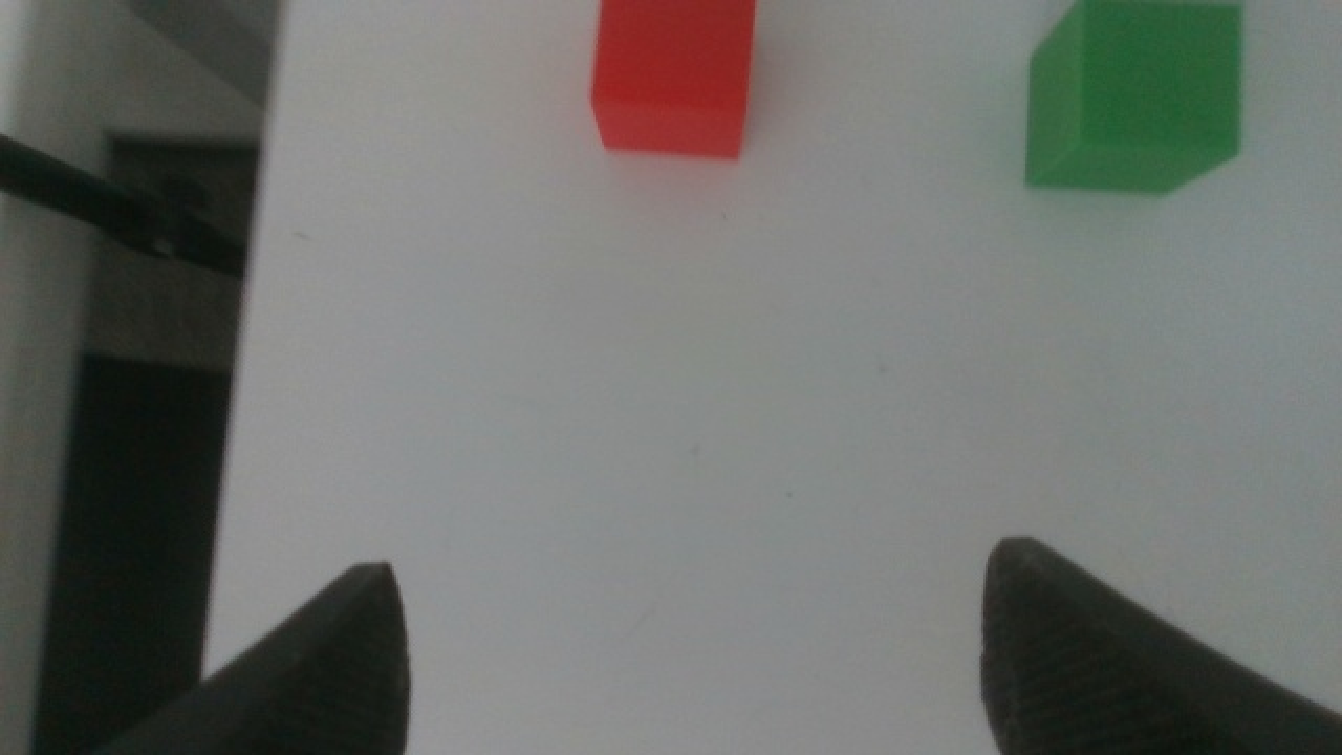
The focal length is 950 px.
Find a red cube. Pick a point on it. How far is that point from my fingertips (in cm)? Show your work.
Where the fingertips would meet: pixel (711, 610), depth: about 11.9 cm
Red cube: pixel (672, 78), depth: about 28.9 cm
Ahead = object depth - fingertip depth = 28.9 - 11.9 = 17.0 cm
Right of the fingertips: about -0.7 cm
Down from the fingertips: about -12.1 cm
Total distance = sqrt(ahead^2 + right^2 + down^2) = sqrt(17.0^2 + (-0.7)^2 + (-12.1)^2) = 20.9 cm
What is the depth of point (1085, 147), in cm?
29.4
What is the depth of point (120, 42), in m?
0.40
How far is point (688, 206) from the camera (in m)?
0.34
